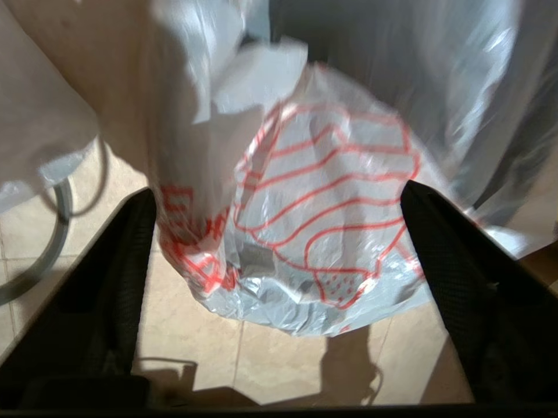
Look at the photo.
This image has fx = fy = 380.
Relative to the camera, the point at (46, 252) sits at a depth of 16.6 inches.
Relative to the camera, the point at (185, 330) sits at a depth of 21.5 inches.
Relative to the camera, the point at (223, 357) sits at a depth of 23.9 inches.
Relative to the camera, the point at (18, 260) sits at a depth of 16.2 inches.
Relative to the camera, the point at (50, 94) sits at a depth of 11.9 inches.
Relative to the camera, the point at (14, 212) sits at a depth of 15.5 inches.
